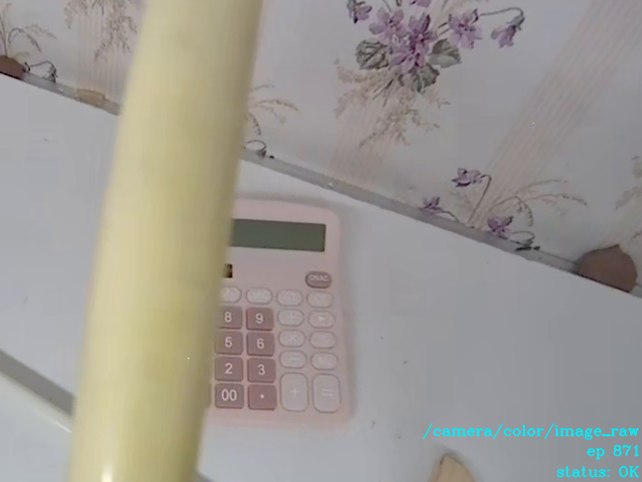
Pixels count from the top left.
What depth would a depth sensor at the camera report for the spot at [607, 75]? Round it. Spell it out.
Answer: fifty centimetres
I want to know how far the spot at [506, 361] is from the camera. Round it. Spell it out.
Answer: fifty-one centimetres
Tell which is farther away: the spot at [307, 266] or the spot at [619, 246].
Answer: the spot at [619, 246]
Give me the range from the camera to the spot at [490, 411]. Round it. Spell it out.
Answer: forty-eight centimetres
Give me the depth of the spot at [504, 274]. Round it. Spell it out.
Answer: fifty-five centimetres
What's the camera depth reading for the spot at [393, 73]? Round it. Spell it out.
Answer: fifty-two centimetres
